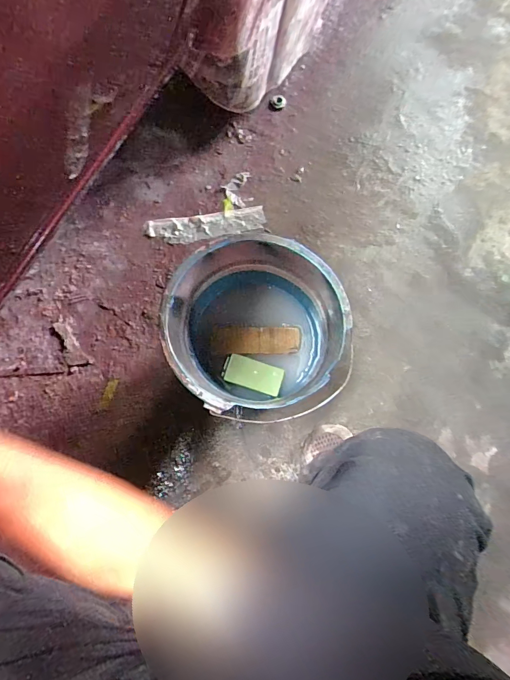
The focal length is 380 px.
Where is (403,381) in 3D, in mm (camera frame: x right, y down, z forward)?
(260, 72, 668)

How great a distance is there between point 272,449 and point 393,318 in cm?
33.0

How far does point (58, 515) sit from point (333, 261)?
64.4cm

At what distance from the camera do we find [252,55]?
0.655 metres

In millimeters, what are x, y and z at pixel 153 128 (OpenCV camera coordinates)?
(-211, -437, 792)

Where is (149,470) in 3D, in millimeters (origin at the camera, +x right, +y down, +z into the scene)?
(-200, 247, 721)

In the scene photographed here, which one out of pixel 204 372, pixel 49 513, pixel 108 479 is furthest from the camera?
pixel 204 372

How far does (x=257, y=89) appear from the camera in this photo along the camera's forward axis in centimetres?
75.3

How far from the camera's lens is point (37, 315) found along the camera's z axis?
2.550ft

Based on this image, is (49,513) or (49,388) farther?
(49,388)

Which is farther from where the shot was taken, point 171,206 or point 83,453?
point 171,206

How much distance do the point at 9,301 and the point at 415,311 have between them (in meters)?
0.788

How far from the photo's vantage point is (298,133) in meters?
0.837

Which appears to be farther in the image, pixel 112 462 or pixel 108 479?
pixel 112 462

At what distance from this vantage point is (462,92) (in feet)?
2.638

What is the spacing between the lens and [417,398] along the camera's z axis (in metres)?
0.673

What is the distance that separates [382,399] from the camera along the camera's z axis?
0.680m

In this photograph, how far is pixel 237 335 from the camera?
67.2 cm

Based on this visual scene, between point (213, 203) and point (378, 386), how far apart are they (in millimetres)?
510

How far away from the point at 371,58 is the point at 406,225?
0.412 m

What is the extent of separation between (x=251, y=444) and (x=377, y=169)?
2.049ft

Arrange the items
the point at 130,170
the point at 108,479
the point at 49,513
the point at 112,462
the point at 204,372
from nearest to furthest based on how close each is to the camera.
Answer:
1. the point at 49,513
2. the point at 108,479
3. the point at 204,372
4. the point at 112,462
5. the point at 130,170

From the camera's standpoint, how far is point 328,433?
651mm
